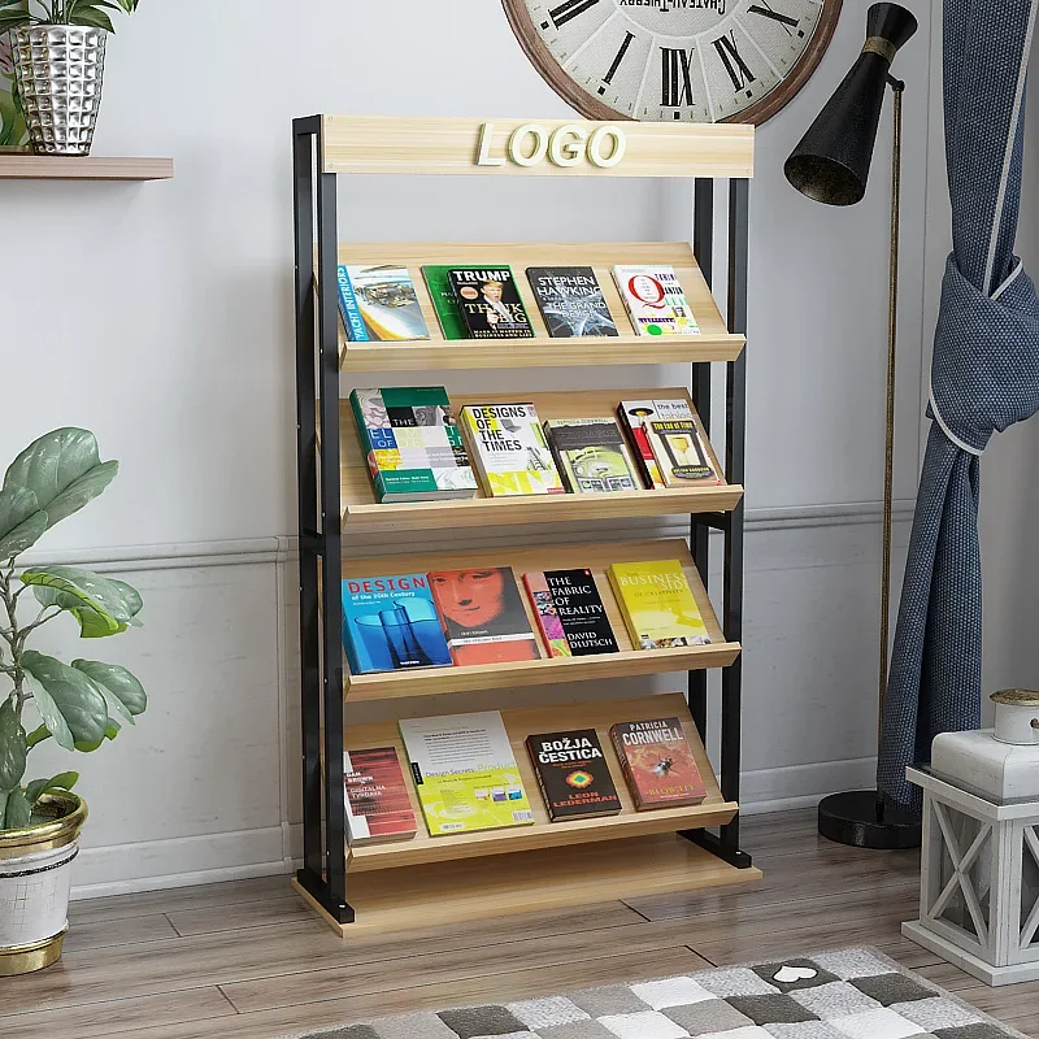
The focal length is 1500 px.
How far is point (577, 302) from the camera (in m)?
3.041
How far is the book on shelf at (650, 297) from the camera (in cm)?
309.6
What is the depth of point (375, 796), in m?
2.980
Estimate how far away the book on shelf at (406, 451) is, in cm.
293.9
